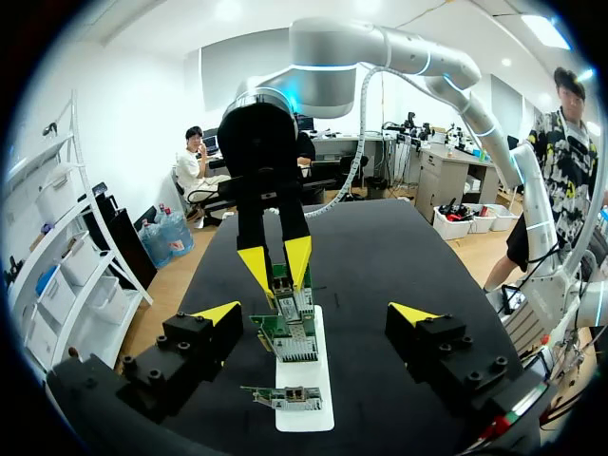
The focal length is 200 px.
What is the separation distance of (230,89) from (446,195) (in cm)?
307.0

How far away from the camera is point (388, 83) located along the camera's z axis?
2179mm

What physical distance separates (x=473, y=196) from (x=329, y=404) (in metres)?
2.561

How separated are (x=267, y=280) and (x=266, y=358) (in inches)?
7.86

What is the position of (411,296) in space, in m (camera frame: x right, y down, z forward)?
(0.200, 0.131, 0.356)

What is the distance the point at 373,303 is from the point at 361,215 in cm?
33.5

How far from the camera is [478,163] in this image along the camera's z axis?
147.6cm

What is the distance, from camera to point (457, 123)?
89.10 inches

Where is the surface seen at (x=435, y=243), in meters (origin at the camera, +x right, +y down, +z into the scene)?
(0.340, 0.031, 0.480)

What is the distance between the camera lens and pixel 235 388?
0.742ft

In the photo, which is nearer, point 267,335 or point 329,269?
point 267,335

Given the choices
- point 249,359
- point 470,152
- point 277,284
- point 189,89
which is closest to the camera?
point 277,284

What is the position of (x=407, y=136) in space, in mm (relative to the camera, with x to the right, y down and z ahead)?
(1096, -1122, 1953)

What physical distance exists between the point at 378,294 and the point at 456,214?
1794 mm

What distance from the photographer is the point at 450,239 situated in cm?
162.3

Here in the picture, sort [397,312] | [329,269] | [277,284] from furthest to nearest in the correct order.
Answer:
1. [329,269]
2. [277,284]
3. [397,312]

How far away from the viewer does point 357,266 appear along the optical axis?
1.467ft

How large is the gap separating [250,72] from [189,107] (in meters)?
1.100

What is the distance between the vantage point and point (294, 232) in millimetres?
183

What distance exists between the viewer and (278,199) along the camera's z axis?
0.640ft

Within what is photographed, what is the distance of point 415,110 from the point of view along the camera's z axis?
7.726 feet

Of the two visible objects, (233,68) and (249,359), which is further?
(233,68)

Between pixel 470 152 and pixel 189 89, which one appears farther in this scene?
pixel 189 89
